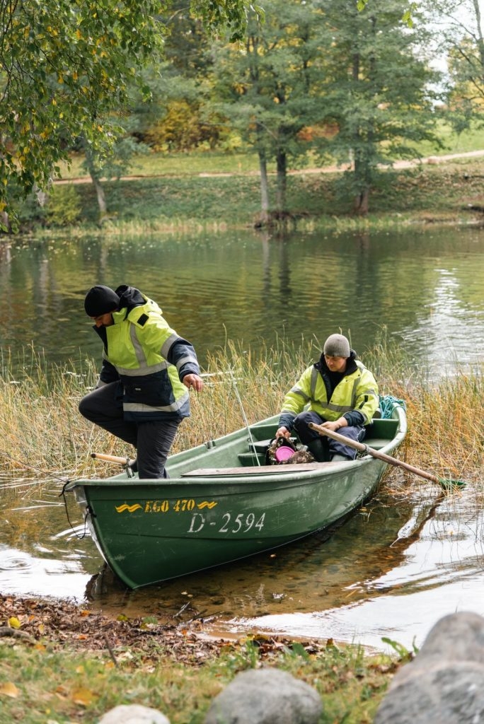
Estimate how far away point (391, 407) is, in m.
16.822
